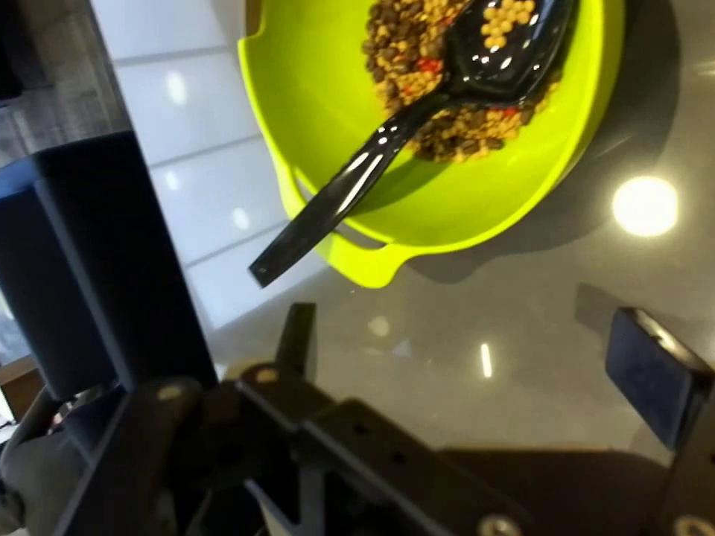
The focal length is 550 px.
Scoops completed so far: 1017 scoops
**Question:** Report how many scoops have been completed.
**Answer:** 1017 scoops

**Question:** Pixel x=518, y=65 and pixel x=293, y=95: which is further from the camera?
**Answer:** Pixel x=293, y=95

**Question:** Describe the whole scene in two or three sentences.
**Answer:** A bright lime-green bowl holding a mix of grains or seeds sits on a shiny grey surface, with a glossy black spoon resting in it and a few pale round pieces in the spoon. Black gripper parts fill the lower edge of the view. White tiles and a dark padded object, perhaps a chair, are visible on the left.

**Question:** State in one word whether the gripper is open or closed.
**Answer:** Open

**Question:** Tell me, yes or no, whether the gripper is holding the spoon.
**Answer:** No, it isn't.

